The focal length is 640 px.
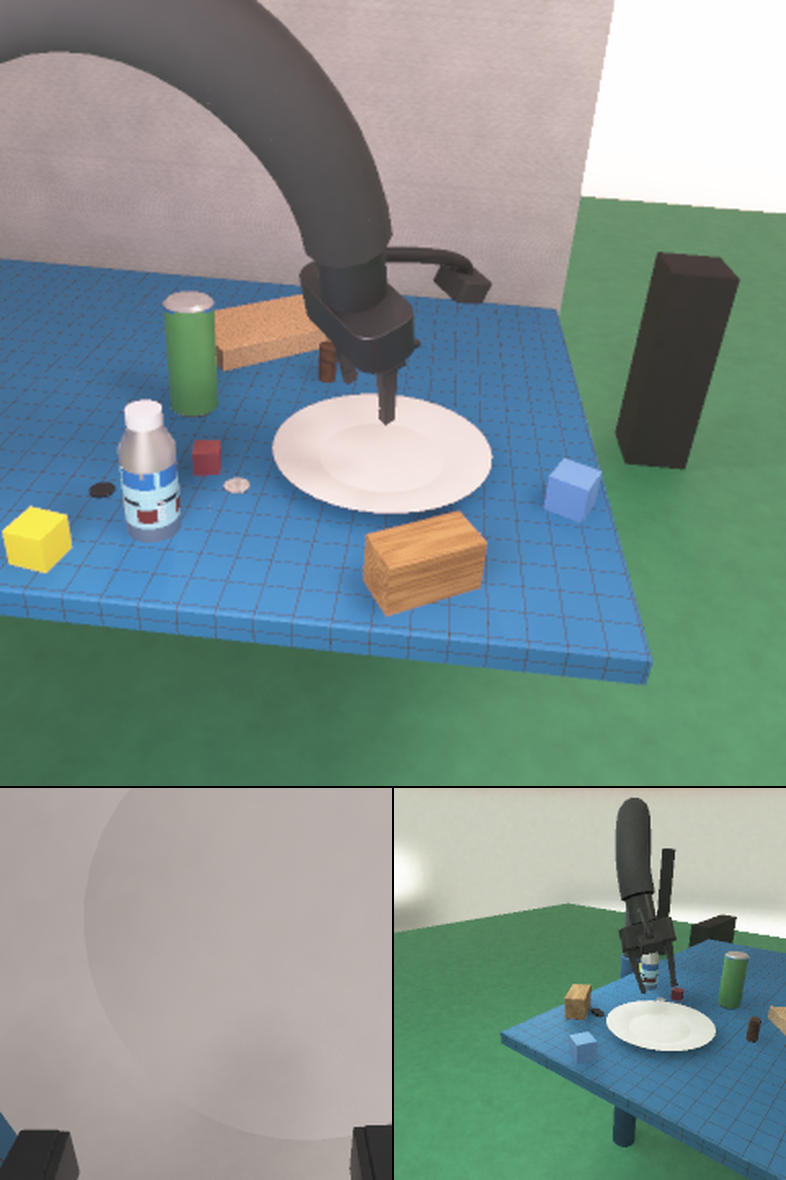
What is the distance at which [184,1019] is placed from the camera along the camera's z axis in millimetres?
212

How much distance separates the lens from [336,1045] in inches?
7.78

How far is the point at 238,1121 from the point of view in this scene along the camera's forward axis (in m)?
0.22

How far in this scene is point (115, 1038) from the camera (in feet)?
0.73

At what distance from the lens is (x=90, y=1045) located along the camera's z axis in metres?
0.22

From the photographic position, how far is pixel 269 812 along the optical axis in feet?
0.60

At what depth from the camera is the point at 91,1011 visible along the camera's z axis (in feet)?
0.73
